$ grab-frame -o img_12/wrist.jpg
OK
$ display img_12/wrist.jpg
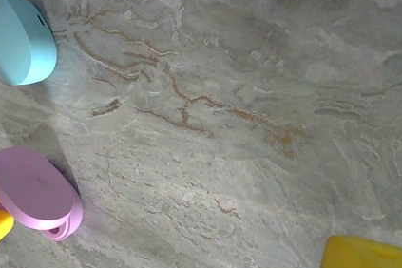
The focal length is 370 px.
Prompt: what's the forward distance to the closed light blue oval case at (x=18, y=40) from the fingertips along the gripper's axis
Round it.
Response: About 15 centimeters, forward only.

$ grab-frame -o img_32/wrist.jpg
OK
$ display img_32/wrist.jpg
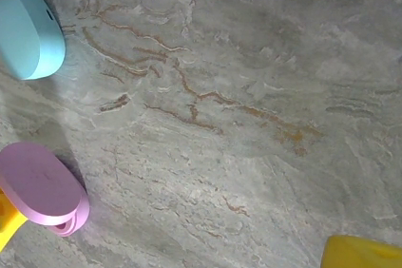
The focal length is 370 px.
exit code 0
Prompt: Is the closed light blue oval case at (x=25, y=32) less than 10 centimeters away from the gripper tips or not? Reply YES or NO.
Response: NO.

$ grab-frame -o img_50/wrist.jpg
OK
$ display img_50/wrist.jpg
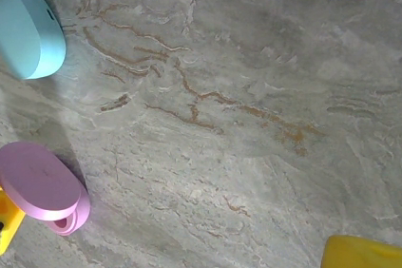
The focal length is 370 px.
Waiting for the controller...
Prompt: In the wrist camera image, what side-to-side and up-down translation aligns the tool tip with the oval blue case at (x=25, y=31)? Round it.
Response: Shift 7 centimeters to the left and 2 centimeters up.

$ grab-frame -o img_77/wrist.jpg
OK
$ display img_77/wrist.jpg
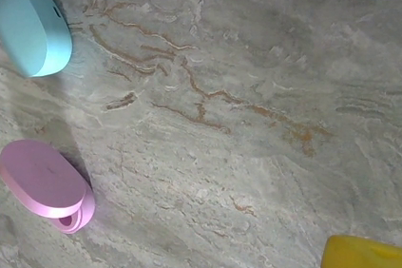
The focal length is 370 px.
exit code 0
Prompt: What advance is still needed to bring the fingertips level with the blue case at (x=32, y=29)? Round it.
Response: 15 centimeters ahead.

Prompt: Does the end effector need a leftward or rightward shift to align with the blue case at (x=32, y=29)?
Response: left

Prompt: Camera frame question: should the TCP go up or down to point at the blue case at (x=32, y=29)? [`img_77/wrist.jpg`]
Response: It's up.

